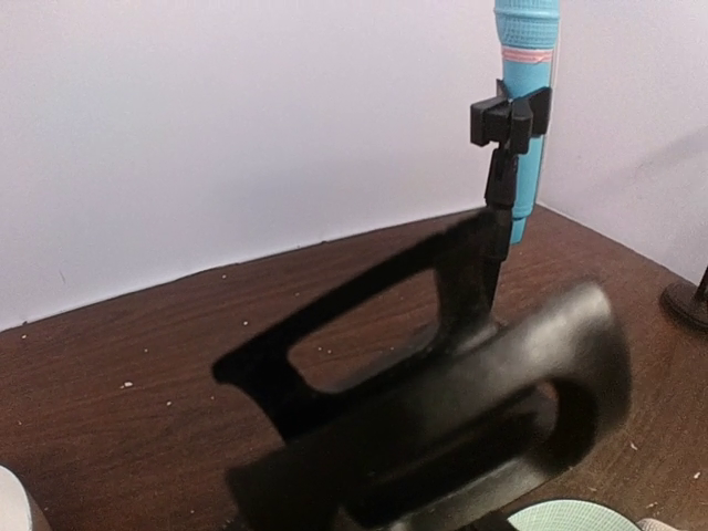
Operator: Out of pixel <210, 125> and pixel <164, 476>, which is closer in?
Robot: pixel <164, 476>
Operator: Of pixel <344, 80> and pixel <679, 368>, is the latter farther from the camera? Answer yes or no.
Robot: no
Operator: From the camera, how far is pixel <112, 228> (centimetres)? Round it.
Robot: approx. 41 centimeters
